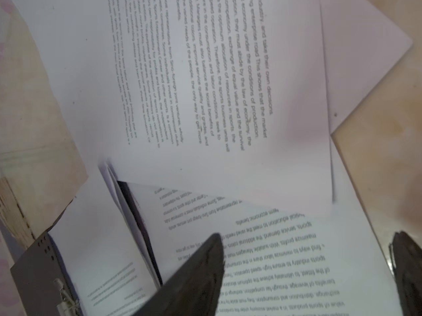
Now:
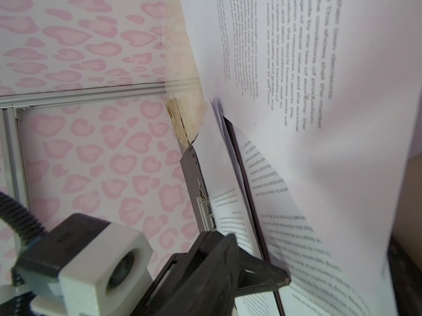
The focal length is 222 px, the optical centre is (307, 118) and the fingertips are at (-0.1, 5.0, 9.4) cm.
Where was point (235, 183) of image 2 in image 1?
[134, 254]
